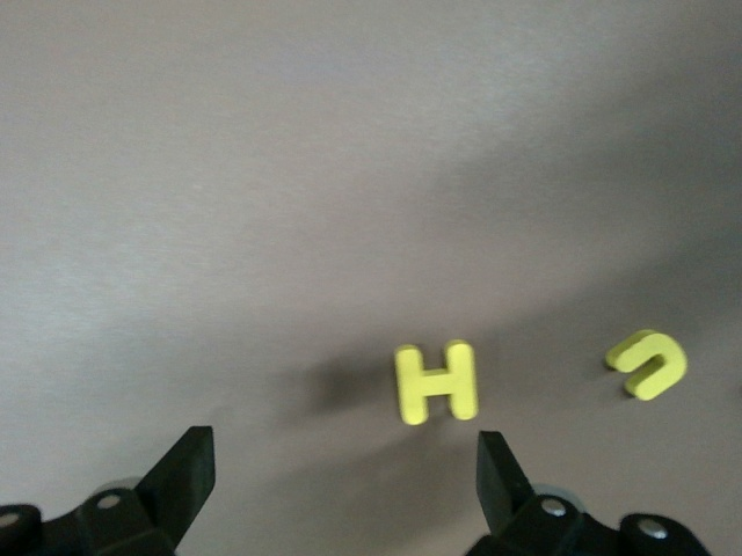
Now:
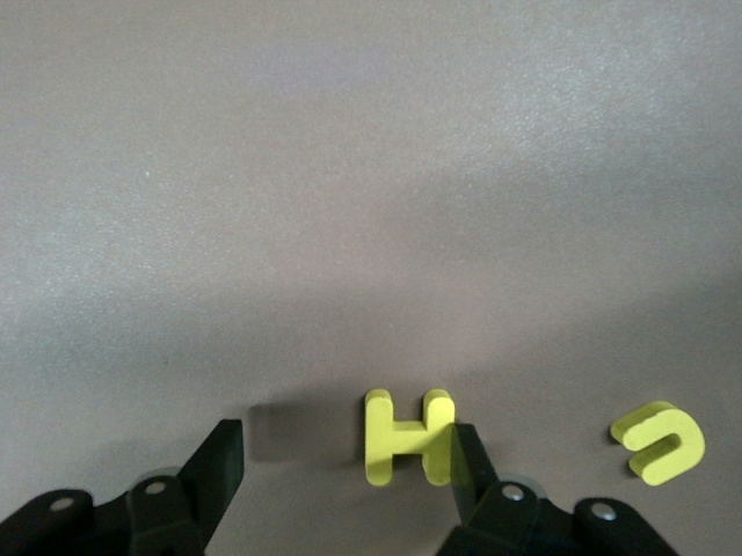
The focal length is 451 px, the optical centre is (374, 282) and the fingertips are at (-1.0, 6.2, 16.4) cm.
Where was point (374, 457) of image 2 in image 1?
[407, 401]
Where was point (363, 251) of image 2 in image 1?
[382, 231]
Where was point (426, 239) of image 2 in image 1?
[433, 214]
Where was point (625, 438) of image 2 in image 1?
[618, 363]
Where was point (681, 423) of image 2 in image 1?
[664, 344]
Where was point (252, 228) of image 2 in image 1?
[288, 221]
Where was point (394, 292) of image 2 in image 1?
[412, 261]
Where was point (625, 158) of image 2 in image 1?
[590, 129]
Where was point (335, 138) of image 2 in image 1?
[347, 139]
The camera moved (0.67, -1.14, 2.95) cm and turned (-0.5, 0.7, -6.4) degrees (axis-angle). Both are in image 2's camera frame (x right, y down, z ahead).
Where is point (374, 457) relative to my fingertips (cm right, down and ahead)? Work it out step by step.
Same point in image 1: (407, 401)
Lens distortion: small
Without the rotation = (407, 401) rotated by (0.5, -0.7, 6.4) degrees = (388, 399)
Disparity in y = 399 - 457 = -58 px
Pixels from centre = 399 - 282 = 117 px
Depth = (focal length · move down - pixels from centre · move ahead) / disparity = (451 · (-1.14) - 117 · 2.95) / (-58) = (-514.14 - 345.15) / (-58) = -859.29 / (-58) = 14.8 cm
Right of the camera = (x - centre x) · depth / focal length = (374 - 374) · 14.8 / 451 = 0.0 cm
Down from the camera = (y - centre y) · depth / focal length = (457 - 282) · 14.8 / 451 = 5.7 cm
Offset = (right, down, depth) - fingertips = (0.0, 5.7, 14.8) - (-1.0, 6.2, 16.4) = (1.0, -0.5, -1.6) cm
Between the fingers? yes
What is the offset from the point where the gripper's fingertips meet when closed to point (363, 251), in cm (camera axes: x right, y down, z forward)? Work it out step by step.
Same point in image 1: (382, 231)
Lens distortion: small
Without the rotation = (382, 231) rotated by (0.5, -0.7, 6.4) degrees = (382, 228)
Disparity in y = 228 - 251 = -23 px
Pixels from centre = 228 - 282 = -54 px
Depth = (focal length · move down - pixels from centre · move ahead) / disparity = (451 · (-1.14) - (-54) · 2.95) / (-23) = (-514.14 - (-159.3)) / (-23) = -354.84 / (-23) = 15.4 cm
Right of the camera = (x - centre x) · depth / focal length = (363 - 374) · 15.4 / 451 = -0.4 cm
Down from the camera = (y - centre y) · depth / focal length = (251 - 282) · 15.4 / 451 = -1.1 cm
Offset = (right, down, depth) - fingertips = (-0.4, -1.1, 15.4) - (-1.0, 6.2, 16.4) = (0.6, -7.3, -1.0) cm
Between the fingers? no
